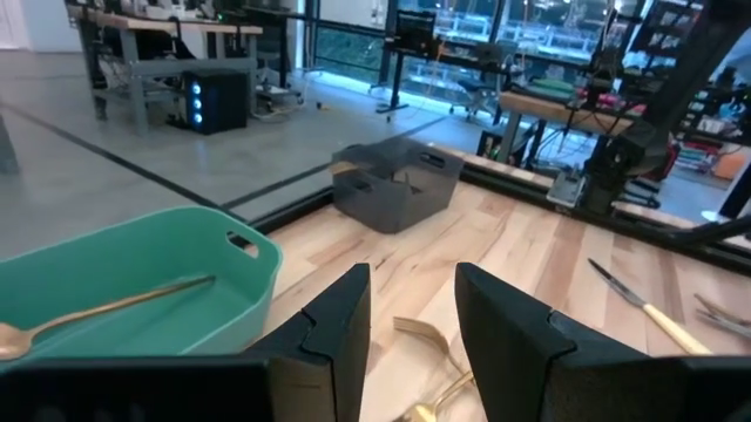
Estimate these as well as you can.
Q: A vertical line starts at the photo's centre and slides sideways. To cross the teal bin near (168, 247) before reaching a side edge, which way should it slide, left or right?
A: Left.
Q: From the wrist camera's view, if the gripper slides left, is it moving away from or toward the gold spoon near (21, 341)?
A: Toward.
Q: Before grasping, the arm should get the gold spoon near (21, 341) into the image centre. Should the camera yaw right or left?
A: Left.
